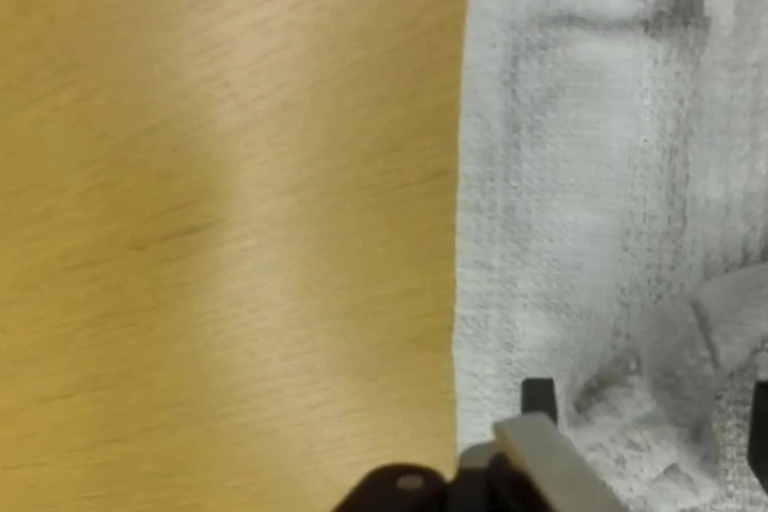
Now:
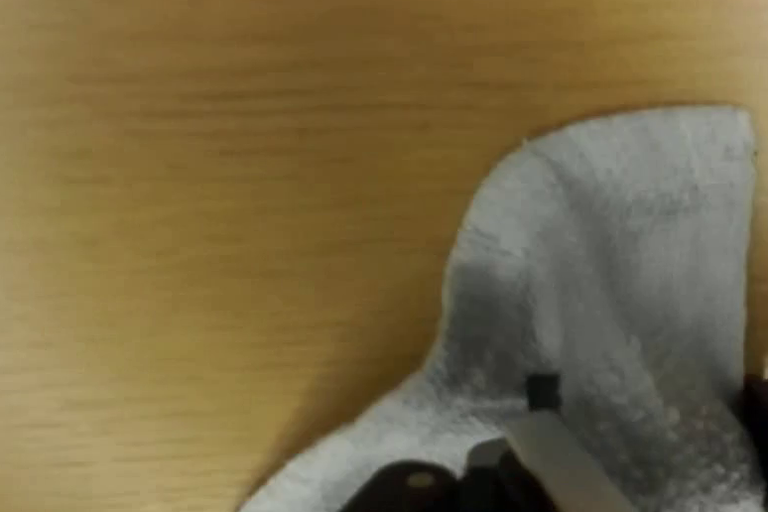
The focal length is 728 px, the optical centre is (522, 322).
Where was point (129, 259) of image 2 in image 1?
[391, 29]
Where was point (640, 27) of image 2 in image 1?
out of view
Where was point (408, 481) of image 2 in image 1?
on the gripper
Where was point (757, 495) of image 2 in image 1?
moved
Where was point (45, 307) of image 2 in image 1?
[340, 91]
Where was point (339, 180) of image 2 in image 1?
out of view
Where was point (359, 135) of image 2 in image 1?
out of view
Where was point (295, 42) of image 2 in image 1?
out of view
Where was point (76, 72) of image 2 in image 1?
out of view
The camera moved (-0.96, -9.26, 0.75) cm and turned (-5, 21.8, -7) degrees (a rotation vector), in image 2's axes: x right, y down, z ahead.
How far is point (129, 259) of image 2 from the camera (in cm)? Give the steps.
Same point in image 1: (391, 29)
Lens distortion: small
Corrected for the turn = (391, 29) rotated by (5, -21.8, 7) degrees = (106, -136)
Parallax in y = -136 − 259 = -395 px
Pixels from centre = -136 − 322 = -458 px
Depth = (focal length × move down − pixels from centre × move ahead) ÷ parallax = (728 × (-9.26) − (-458) × 0.75) ÷ (-395) = (-6741.28 − (-343.5)) ÷ (-395) = -6397.78 ÷ (-395) = 16.2 cm
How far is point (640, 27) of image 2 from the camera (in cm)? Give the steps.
Same point in image 1: out of view, so can't triangulate
Estimated depth ≈ 14.2 cm
